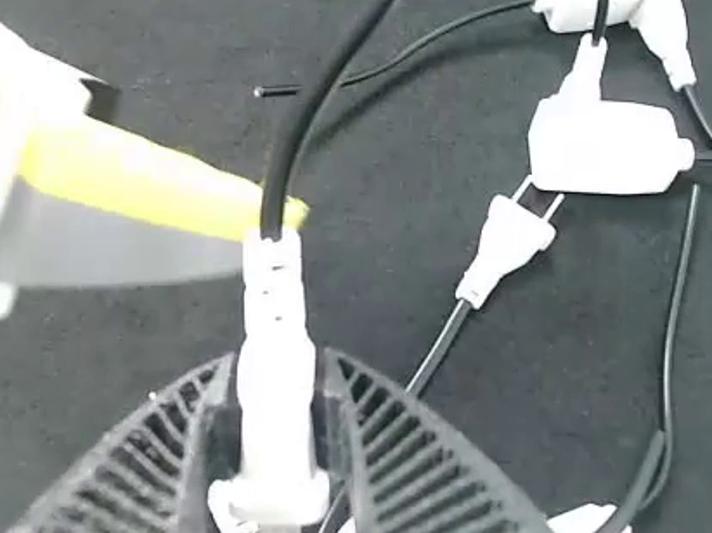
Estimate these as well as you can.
Input: the white plug at <276, 424> vs the surface at <562, 487>, which is further away
Output: the surface at <562, 487>
Input: At what distance from the camera does the surface at <390, 488> appear? Measure in centimeters. No need to be exact. Write numbers in words.
Output: ten centimetres
Input: Depth to the surface at <565, 301>, please. Measure in centimeters. No need to be exact. Write numbers in words.
Output: twenty-seven centimetres
Input: Depth estimate for the surface at <678, 379>, please. Measure in centimeters. No need to be exact. Write numbers in words.
Output: twenty-six centimetres
